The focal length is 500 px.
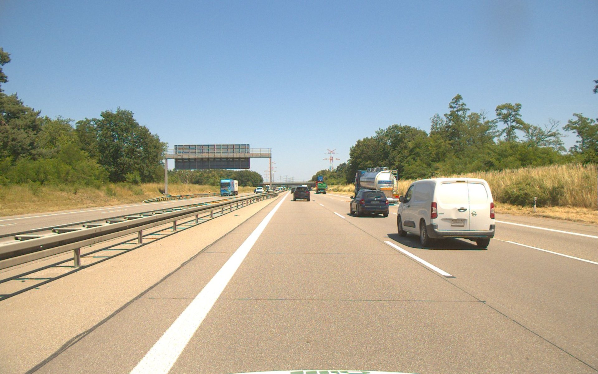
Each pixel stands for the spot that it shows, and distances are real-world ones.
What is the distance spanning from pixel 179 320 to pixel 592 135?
279ft

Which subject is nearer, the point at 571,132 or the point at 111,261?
the point at 111,261

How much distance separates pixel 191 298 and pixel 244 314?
49.8 inches

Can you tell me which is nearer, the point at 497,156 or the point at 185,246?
the point at 185,246

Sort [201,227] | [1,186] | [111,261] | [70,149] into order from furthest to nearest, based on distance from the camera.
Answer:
[70,149] → [1,186] → [201,227] → [111,261]

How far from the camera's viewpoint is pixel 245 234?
54.4 ft

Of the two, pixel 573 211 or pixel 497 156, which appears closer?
pixel 573 211

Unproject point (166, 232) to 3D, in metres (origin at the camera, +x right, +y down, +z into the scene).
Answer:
(-4.77, 1.59, 17.44)

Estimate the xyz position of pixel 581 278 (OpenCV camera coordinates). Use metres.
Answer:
(4.84, 1.57, 8.75)

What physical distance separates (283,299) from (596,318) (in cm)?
399

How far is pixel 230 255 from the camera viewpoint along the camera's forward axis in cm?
1148

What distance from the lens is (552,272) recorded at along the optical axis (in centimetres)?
949

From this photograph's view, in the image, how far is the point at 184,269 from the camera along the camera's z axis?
31.3 feet

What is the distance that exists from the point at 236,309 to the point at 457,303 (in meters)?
3.00

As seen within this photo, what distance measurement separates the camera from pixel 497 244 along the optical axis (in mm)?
12436

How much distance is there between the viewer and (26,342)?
497 centimetres

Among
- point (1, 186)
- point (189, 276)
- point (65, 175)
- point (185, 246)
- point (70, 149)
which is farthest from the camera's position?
point (70, 149)

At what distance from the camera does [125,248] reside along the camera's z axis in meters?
12.8

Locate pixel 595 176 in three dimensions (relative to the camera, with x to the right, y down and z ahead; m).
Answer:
(17.67, -0.44, 30.53)

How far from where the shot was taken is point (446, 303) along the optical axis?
682cm

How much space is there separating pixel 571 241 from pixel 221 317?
13097 millimetres

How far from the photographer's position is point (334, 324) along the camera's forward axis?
5.87 m

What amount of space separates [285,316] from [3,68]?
2612 inches
